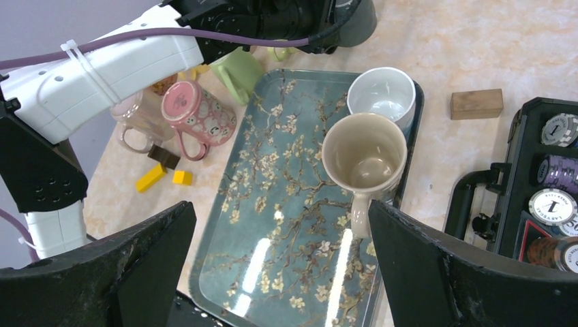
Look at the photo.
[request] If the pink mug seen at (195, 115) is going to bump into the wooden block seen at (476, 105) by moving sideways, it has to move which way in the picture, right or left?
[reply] right
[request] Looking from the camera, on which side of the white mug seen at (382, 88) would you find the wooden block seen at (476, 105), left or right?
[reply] right
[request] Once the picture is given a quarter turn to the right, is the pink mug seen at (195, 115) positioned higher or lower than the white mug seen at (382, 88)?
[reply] higher
